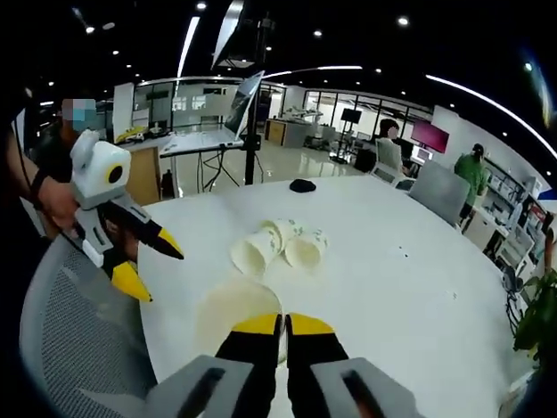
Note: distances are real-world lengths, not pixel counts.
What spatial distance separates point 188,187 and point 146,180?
0.89 m

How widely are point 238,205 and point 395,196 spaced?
0.76m

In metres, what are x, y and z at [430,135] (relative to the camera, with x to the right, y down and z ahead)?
(2.212, -1.139, 1.909)

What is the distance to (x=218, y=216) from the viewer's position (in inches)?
18.57

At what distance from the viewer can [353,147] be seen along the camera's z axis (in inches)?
188.59

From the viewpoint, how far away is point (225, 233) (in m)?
0.41

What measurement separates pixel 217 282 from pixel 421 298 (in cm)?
43.6

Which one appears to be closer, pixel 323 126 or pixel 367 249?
pixel 367 249

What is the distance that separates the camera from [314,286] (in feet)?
1.04

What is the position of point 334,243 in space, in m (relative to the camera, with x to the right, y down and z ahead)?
(0.136, 0.083, 0.433)

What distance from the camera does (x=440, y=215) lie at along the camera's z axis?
3.353ft

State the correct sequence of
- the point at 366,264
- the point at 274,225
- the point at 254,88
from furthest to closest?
the point at 254,88 > the point at 366,264 > the point at 274,225

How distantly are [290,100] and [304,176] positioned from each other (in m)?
3.94

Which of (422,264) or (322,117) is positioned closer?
(422,264)

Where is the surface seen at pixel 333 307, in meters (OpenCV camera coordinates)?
(0.095, 0.167, 0.280)

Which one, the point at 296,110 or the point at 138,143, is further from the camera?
the point at 296,110

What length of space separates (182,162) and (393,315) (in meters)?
3.75

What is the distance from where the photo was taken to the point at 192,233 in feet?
1.30

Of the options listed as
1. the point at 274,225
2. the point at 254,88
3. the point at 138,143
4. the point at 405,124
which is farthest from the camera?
the point at 405,124

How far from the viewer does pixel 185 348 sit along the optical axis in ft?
0.60

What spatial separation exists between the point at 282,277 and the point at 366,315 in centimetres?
17.1

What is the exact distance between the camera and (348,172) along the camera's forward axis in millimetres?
3778

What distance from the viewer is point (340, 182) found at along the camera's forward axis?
833 mm
